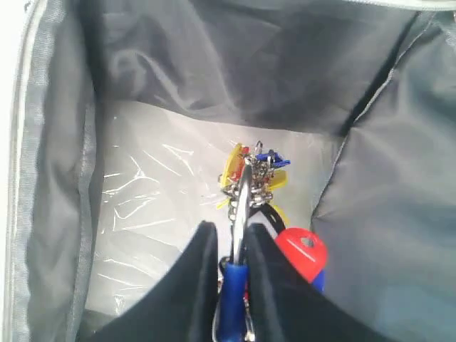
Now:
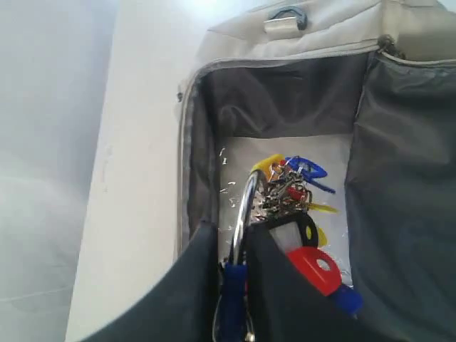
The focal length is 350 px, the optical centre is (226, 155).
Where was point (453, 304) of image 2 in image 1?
out of view
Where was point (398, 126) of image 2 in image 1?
[420, 146]
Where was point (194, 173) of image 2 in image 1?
[49, 182]
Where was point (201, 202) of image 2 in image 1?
[60, 232]
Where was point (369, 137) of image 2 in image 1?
[370, 155]
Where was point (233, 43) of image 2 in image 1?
out of view
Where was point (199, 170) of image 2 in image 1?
[60, 174]
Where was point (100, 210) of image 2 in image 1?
out of view
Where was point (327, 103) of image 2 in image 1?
[315, 85]
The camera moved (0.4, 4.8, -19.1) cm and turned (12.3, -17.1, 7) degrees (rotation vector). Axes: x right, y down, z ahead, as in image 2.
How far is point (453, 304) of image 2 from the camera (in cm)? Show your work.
Match in image 1: out of view, so can't triangulate
Estimated depth: about 33.6 cm
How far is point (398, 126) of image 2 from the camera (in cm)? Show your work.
Match in image 1: (420, 146)
Lens distortion: small
With the camera's turn undone = (420, 146) rotated by (-12.3, 17.1, -7) degrees = (595, 192)
Shift in x = 595 - 398 = 197 px
Pixels from centre = 595 - 226 = 369 px
Depth = (focal length * move right - pixels from centre * move ahead) / shift = (350 * 0.4 - 369 * (-19.1)) / 197 = (140 - (-7047.9)) / 197 = 7187.9 / 197 = 36.5 cm
